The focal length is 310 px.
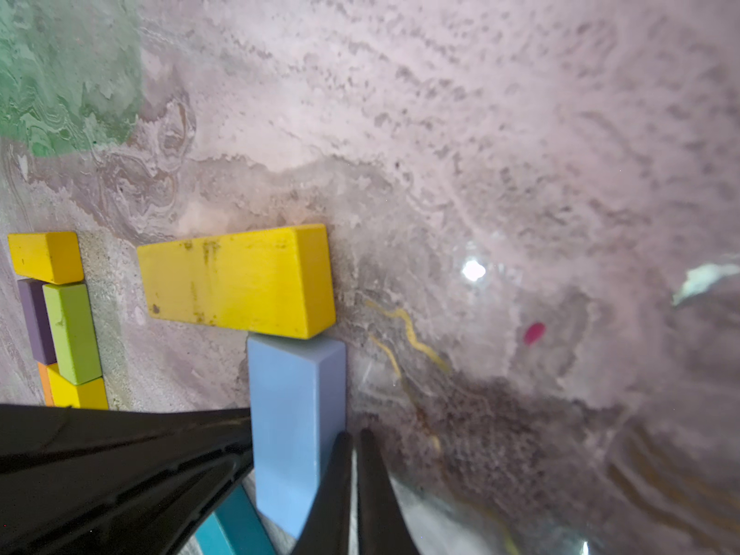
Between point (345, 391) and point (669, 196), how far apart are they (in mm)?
85

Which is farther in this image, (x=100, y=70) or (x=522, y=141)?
(x=100, y=70)

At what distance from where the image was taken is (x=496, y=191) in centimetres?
6.8

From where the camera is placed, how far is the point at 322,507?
0.066 metres

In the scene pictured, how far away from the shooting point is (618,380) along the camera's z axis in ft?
0.211

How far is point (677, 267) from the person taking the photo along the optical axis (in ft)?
0.188

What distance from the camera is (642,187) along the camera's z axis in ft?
0.188

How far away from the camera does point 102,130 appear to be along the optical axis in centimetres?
14.9

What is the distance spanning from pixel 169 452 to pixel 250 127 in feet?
0.317

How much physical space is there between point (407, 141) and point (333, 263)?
0.038 metres

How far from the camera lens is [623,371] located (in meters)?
0.064

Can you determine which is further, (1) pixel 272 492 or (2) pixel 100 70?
(2) pixel 100 70

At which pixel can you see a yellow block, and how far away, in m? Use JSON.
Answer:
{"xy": [239, 283], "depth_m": 0.094}

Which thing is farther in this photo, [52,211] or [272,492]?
[52,211]

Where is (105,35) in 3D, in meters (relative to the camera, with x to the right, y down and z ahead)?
(-0.122, -0.103, 0.133)

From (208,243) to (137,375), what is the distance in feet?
0.434

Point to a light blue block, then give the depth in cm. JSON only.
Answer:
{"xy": [291, 418], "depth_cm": 9.1}

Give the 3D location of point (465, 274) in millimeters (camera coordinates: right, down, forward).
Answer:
(22, -1, 75)

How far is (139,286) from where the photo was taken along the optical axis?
157 millimetres
